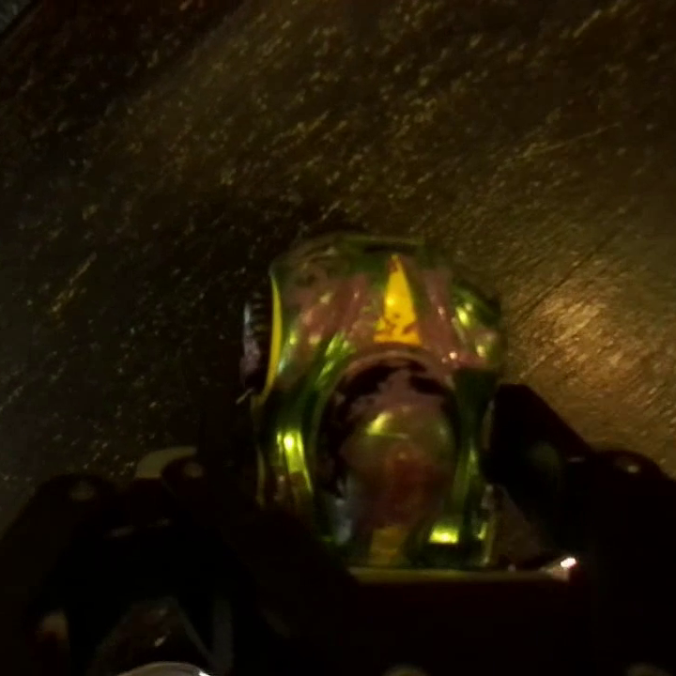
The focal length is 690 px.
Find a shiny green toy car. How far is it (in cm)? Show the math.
Location: (373, 358)
Edges: (254, 393), (488, 409)
Apparent size = √((488 - 254)² + (409 - 393)²) = 235 px
Actual size ≈ 5.3 cm
Distance = focal length × actual size / apparent size = 690 × 5.3 / 235 = 15.6 cm
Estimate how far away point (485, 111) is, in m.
0.19
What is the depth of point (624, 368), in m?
0.21
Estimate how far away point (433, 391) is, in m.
0.15
